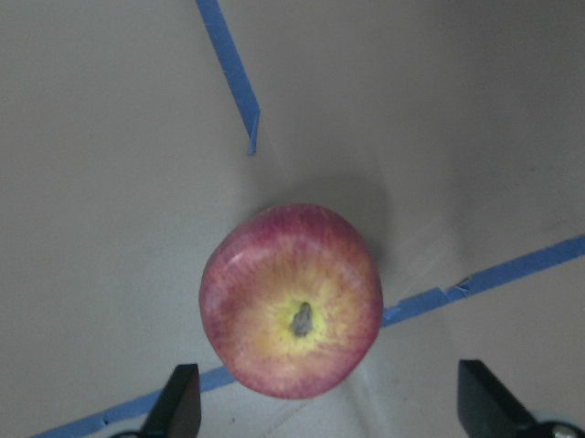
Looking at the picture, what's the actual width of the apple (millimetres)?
67
